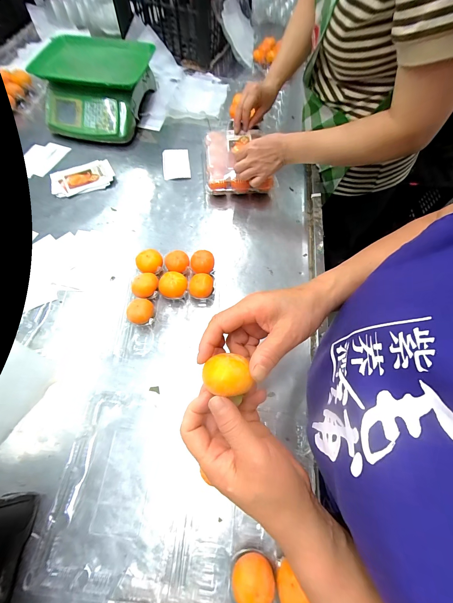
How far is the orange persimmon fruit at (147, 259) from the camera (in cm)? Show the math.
Edges: (135, 261), (163, 261)
Real size ~ 5.6 cm
Size in pixels = 163 - 135 = 28 px
Focal length ~ 250 px
Depth = focal length * real size / size in pixels = 250 * 5.6 / 28 = 50.0 cm
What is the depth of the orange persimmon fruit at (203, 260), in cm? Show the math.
Edges: (190, 262), (214, 262)
Real size ~ 5.0 cm
Size in pixels = 214 - 190 = 24 px
Depth = focal length * real size / size in pixels = 250 * 5.0 / 24 = 52.1 cm
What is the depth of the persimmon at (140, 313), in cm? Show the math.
Edges: (126, 312), (154, 312)
Real size ~ 5.1 cm
Size in pixels = 154 - 126 = 28 px
Depth = focal length * real size / size in pixels = 250 * 5.1 / 28 = 45.5 cm
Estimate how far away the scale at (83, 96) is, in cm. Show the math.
Edges: (28, 73), (152, 73)
Real size ~ 35.7 cm
Size in pixels = 152 - 28 = 124 px
Depth = focal length * real size / size in pixels = 250 * 35.7 / 124 = 72.0 cm
